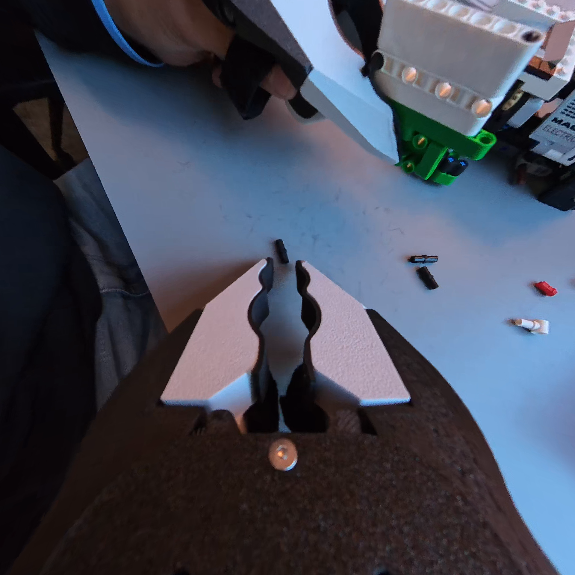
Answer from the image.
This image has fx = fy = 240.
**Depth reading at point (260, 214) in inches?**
6.6

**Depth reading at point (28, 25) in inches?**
7.9

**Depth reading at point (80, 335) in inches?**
8.4

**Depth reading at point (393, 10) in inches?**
3.5

